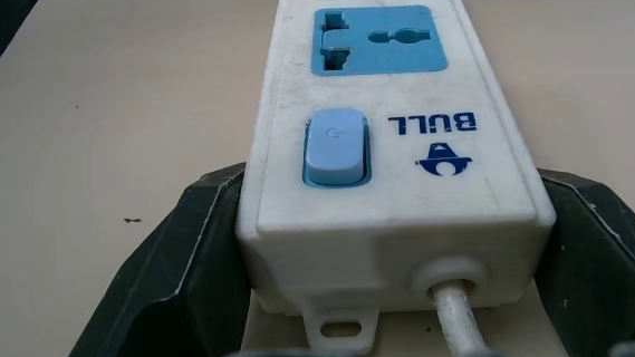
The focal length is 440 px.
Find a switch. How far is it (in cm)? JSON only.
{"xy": [336, 131], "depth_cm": 8.2}
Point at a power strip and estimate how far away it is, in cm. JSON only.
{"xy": [393, 185], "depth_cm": 7.7}
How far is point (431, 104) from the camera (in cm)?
9.2
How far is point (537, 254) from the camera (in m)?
0.08
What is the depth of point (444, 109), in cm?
9.1
